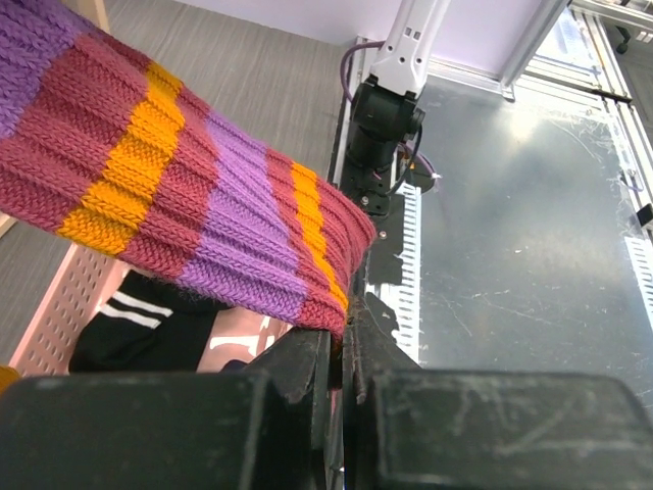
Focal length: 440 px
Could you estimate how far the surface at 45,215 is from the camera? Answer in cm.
It's 9.0 centimetres away.
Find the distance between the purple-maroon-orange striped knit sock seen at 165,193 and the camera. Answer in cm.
Depth: 10.1 centimetres.
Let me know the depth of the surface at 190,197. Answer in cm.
10.4 centimetres, roughly.
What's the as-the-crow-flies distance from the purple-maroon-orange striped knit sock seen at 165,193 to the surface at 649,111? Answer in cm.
The distance is about 333.9 centimetres.
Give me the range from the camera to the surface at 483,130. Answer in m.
I'd estimate 0.742 metres.
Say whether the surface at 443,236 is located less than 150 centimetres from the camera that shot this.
Yes.
